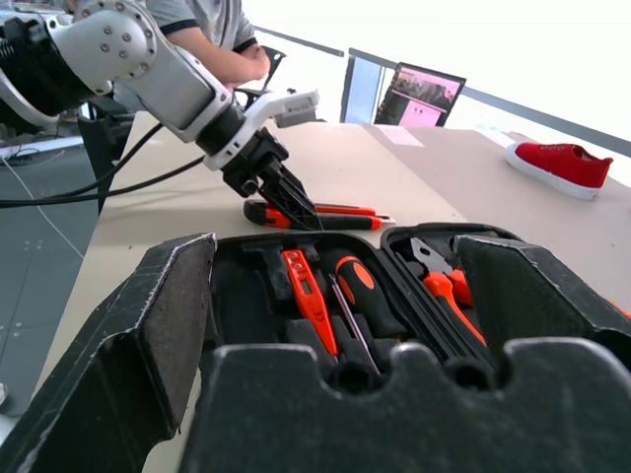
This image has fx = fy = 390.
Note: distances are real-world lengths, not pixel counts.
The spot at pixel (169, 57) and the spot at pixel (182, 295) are 10 inches apart.
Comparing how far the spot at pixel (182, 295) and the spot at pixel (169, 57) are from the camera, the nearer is the spot at pixel (182, 295).
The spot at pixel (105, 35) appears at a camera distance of 10 inches.
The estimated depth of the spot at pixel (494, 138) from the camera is 32 inches.
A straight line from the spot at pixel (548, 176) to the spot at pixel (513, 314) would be 23 inches long.
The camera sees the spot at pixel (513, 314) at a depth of 3 inches.
